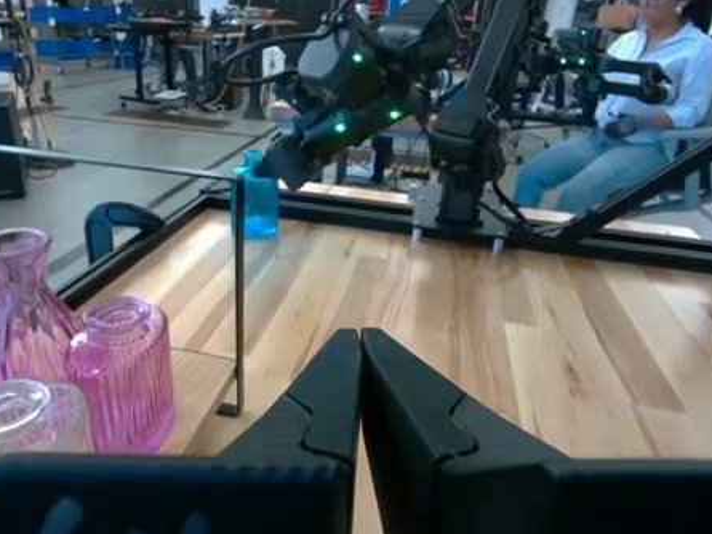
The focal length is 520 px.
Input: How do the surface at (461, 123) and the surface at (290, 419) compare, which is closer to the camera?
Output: The surface at (290, 419).
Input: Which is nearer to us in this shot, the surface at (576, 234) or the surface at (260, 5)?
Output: The surface at (576, 234).
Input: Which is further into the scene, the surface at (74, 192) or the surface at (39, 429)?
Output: The surface at (74, 192).
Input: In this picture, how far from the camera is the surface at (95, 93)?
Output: ~4.839m.
